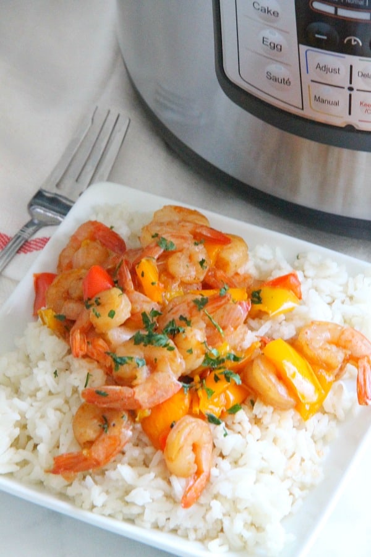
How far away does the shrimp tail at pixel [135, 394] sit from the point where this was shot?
About 48.3 cm from the camera.
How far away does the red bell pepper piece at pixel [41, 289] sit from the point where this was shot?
About 55.4 cm from the camera.
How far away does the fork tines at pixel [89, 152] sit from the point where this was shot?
About 65.0 cm from the camera.
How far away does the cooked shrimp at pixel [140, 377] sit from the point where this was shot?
About 49.2 cm from the camera.
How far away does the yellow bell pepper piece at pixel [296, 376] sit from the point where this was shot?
About 50.6 cm from the camera.
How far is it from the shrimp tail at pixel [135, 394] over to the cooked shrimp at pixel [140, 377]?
Roughly 1.1 cm.
